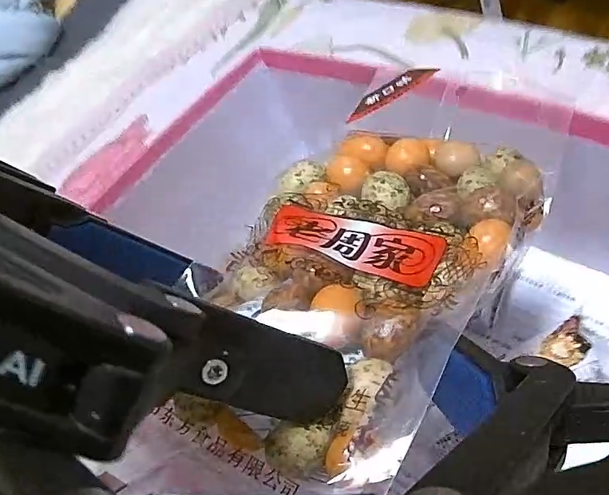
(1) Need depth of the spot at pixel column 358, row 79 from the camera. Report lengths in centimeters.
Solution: 31.1 centimeters
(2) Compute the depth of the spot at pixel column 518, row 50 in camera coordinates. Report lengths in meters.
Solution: 0.432 meters
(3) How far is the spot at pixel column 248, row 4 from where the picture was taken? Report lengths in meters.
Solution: 0.682 meters
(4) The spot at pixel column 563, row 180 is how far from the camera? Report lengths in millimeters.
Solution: 256 millimeters
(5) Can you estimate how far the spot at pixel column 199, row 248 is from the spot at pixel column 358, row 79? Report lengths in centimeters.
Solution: 14.8 centimeters
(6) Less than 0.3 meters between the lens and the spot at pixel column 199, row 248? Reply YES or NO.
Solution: NO
